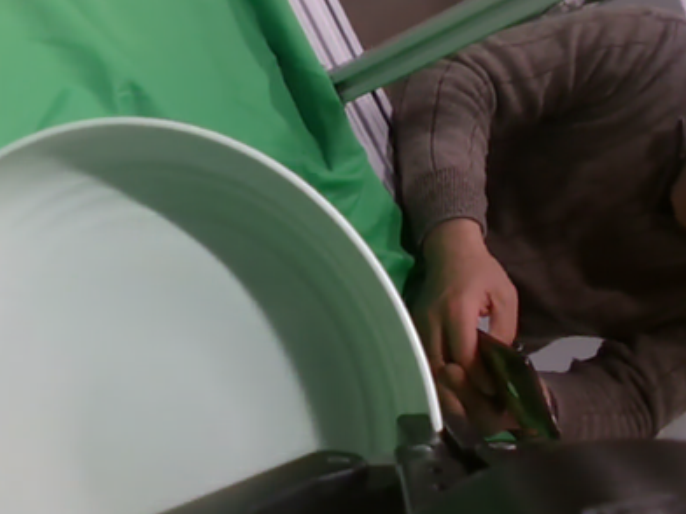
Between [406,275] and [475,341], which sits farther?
[406,275]

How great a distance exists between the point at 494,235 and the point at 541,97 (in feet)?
0.662

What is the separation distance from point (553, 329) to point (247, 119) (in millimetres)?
593

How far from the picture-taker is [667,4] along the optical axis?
176.7cm

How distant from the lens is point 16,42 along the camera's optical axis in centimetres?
48.4

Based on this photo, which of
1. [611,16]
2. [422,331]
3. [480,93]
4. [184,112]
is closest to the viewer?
[184,112]

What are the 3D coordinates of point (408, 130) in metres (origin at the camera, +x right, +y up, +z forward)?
(0.069, 0.133, 0.833)

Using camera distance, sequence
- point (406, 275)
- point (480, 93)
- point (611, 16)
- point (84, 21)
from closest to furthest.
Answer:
point (84, 21) < point (406, 275) < point (480, 93) < point (611, 16)

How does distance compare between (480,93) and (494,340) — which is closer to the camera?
(494,340)

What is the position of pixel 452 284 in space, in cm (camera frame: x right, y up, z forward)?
(9.7, -2.4, 70.9)

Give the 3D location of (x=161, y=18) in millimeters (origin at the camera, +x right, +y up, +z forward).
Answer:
(-138, 182, 596)

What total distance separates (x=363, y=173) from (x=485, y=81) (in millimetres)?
209

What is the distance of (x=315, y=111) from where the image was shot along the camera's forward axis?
699 millimetres

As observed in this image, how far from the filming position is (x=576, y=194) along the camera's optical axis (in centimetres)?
98.1

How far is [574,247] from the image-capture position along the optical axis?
1.006 m

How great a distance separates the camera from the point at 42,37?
19.69 inches

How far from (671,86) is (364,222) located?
1.351ft

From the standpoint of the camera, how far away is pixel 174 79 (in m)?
0.588

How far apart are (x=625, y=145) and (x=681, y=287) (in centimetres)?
18.2

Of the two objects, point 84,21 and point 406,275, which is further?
point 406,275

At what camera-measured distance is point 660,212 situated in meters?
0.933

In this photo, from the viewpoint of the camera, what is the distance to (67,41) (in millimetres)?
511

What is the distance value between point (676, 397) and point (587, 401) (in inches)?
5.19
